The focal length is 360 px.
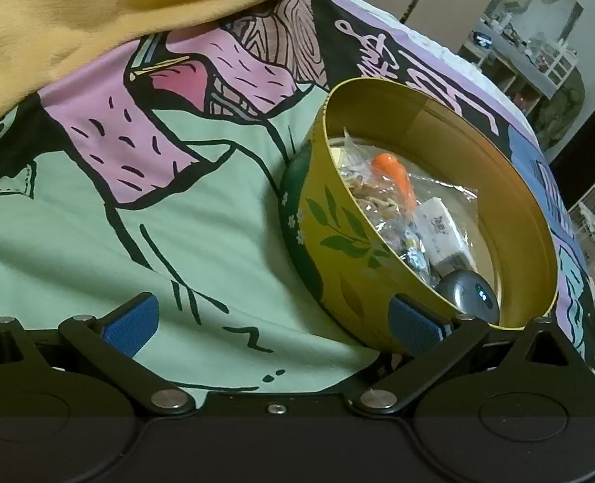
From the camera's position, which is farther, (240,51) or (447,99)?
(447,99)

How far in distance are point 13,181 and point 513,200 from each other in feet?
1.600

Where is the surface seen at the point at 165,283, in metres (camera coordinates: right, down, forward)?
(-0.073, 0.024, 0.187)

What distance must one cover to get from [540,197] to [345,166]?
455 millimetres

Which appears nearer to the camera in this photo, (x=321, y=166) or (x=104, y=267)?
(x=104, y=267)

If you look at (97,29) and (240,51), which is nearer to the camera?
(97,29)

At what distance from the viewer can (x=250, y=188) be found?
28.0cm

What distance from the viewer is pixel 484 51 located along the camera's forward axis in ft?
6.041

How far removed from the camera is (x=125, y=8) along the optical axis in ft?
0.882

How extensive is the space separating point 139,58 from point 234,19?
0.206m

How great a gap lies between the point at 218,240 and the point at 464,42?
2.306 meters

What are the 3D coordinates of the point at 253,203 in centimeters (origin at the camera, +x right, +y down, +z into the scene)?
(-3.4, -2.9, 27.4)

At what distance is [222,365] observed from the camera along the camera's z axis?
0.643 ft

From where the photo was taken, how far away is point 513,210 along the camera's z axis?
0.362m

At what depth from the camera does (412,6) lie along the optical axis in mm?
1730

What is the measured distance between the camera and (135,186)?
233mm

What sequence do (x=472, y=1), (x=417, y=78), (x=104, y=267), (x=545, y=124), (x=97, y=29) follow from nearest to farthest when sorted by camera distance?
(x=104, y=267) < (x=97, y=29) < (x=417, y=78) < (x=472, y=1) < (x=545, y=124)

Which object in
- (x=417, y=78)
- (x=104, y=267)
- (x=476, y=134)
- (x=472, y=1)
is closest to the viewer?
(x=104, y=267)

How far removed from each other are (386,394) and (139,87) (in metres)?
0.321

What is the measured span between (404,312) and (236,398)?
84 millimetres

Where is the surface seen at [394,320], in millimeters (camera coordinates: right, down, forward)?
(40, 33, 139)

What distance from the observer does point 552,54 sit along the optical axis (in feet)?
6.249

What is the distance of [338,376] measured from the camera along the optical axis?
8.85 inches
